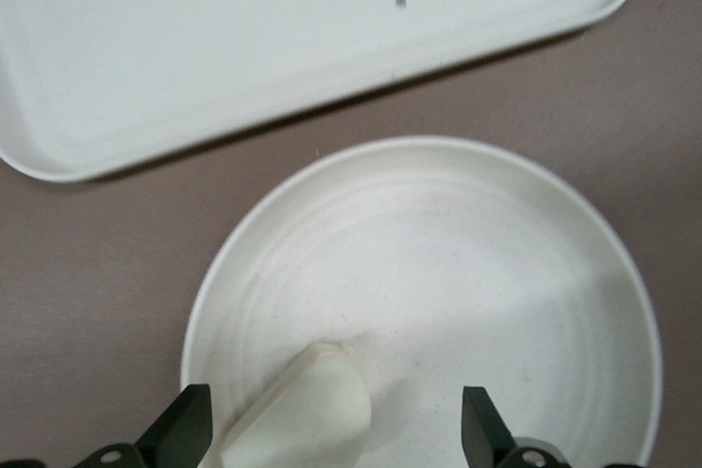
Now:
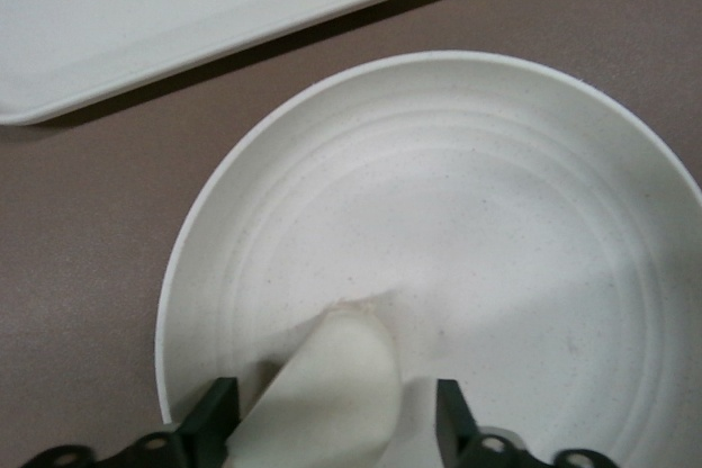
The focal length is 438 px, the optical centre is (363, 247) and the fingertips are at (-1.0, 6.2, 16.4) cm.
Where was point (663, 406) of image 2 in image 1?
[599, 429]
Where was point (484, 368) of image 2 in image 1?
[452, 394]
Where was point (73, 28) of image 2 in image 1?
[120, 102]
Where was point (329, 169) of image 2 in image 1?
[327, 224]
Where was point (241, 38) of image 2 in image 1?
[258, 116]
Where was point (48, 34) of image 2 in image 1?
[100, 106]
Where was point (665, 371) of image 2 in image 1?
[602, 400]
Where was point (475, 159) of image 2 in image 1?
[449, 219]
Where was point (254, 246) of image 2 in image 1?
[264, 288]
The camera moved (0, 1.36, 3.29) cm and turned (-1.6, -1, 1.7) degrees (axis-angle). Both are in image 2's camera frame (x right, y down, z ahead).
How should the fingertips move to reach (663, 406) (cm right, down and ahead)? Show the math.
Match in image 1: (599, 429)
Lens distortion: small
Without the rotation = (599, 429) rotated by (1.6, 1, -1.7) degrees = (611, 409)
Shift in x = 611 − 663 = -52 px
Pixels from centre = 611 − 363 = 248 px
Depth = (focal length × move right − pixels from centre × move ahead) ÷ shift = (438 × 0 − 248 × 3.29) ÷ (-52) = (0 − 815.92) ÷ (-52) = -815.92 ÷ (-52) = 15.7 cm
Right of the camera ≈ 10.9 cm
Down from the camera ≈ 5.8 cm
Offset = (right, down, depth) − fingertips = (10.9, 5.8, 15.7) − (-1.0, 6.2, 16.4) = (11.9, -0.4, -0.7) cm
Between the fingers? no
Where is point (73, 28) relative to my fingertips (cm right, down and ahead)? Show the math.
Match in image 1: (120, 102)
Lens distortion: small
Without the rotation = (120, 102) rotated by (1.6, 1, -1.7) degrees = (123, 97)
Shift in y = 97 − 28 = 69 px
Pixels from centre = 97 − 247 = -150 px
Depth = (focal length × move down − pixels from centre × move ahead) ÷ shift = (438 × 1.36 − (-150) × 3.29) ÷ 69 = (595.68 − (-493.5)) ÷ 69 = 1089.18 ÷ 69 = 15.8 cm
Right of the camera ≈ -10.6 cm
Down from the camera ≈ -8.0 cm
Offset = (right, down, depth) − fingertips = (-10.6, -8.0, 15.8) − (-1.0, 6.2, 16.4) = (-9.6, -14.2, -0.6) cm
Between the fingers? no
